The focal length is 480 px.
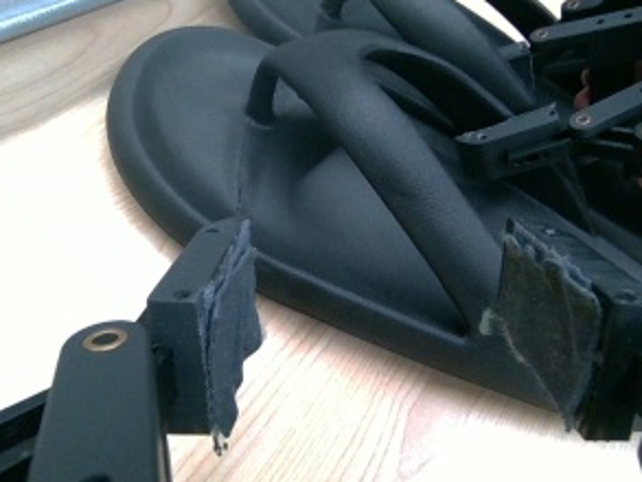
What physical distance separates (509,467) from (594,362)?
0.134m

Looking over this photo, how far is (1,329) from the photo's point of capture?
0.151m

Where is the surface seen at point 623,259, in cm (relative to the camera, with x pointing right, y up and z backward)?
(14.9, -0.9, -22.9)

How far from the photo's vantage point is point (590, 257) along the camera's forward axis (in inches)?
3.36

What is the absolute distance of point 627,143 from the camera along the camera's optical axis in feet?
0.586

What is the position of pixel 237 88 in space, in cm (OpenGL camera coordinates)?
(-3.6, 6.6, -20.7)

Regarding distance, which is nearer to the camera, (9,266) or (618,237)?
(9,266)

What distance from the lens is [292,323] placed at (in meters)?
0.183

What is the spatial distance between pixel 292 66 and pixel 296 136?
1.41 inches

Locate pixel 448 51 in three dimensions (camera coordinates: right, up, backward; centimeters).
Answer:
(5.6, 8.3, -20.8)

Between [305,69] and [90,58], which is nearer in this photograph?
[305,69]

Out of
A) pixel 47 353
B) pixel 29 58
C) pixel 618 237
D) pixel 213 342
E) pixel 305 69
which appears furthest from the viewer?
pixel 618 237

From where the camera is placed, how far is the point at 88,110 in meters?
0.197

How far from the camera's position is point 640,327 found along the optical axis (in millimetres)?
71

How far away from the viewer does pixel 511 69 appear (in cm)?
21.2

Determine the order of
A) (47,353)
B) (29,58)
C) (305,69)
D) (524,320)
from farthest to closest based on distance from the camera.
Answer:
(29,58), (305,69), (47,353), (524,320)

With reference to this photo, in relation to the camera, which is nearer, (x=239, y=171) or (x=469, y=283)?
(x=469, y=283)

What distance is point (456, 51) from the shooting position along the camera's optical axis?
8.16 inches

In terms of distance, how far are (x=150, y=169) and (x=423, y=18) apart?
13.3cm

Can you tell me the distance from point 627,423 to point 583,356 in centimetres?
1.3

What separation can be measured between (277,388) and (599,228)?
0.605 feet

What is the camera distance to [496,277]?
0.163 meters
